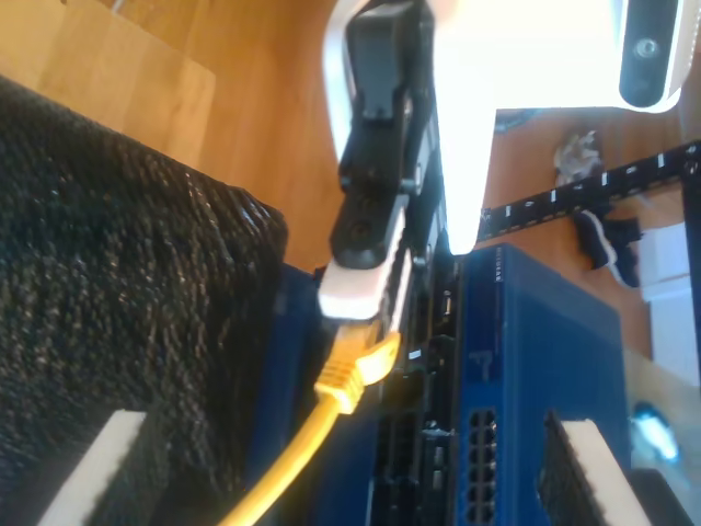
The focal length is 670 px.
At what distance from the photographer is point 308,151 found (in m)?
2.068

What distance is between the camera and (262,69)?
1.997m

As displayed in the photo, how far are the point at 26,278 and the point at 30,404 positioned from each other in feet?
0.304

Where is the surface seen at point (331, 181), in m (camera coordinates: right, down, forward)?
(-0.087, -0.251, 2.117)

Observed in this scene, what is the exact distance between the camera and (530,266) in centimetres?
60.1

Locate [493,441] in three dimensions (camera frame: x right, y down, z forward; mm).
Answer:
(104, 140, 518)

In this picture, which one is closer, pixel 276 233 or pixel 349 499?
pixel 349 499

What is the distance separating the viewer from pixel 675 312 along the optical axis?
144.43 inches

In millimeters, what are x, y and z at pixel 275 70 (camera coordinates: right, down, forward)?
(-253, -576, 2034)

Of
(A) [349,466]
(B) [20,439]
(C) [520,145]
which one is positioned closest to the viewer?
(B) [20,439]

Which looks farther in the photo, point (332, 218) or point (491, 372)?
point (332, 218)

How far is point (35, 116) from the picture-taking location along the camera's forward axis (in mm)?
526

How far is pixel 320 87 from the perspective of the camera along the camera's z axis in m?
2.170

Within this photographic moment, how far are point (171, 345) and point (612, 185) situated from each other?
38.8 centimetres

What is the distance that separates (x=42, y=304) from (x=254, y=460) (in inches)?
10.69

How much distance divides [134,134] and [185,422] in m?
0.307

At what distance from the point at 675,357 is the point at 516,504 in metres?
3.459

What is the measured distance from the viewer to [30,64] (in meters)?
0.632

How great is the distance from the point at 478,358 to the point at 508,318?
43mm

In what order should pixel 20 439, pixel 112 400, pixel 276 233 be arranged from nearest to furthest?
pixel 20 439 < pixel 112 400 < pixel 276 233

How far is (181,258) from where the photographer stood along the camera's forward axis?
1.953 ft

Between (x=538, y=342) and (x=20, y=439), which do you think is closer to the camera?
(x=20, y=439)

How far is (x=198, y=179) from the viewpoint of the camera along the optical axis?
625 mm
